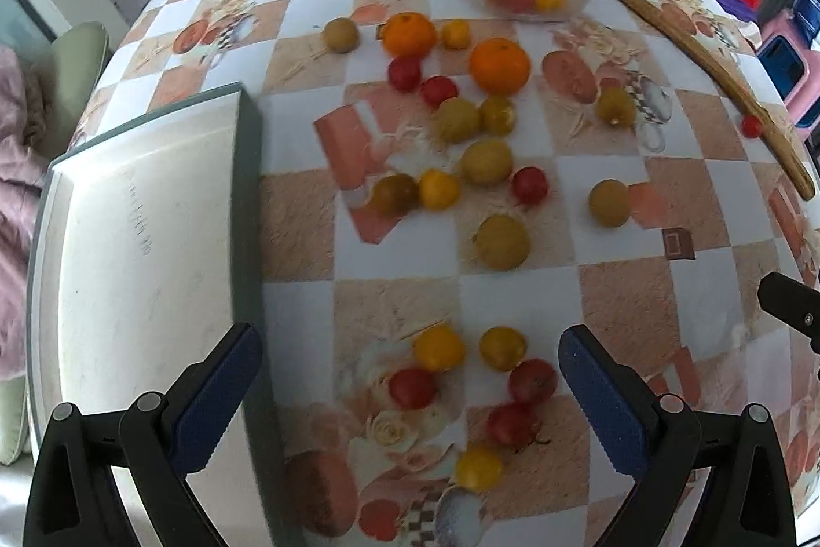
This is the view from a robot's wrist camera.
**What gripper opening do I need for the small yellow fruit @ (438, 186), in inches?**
0.8

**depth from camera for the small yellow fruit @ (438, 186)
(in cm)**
17.4

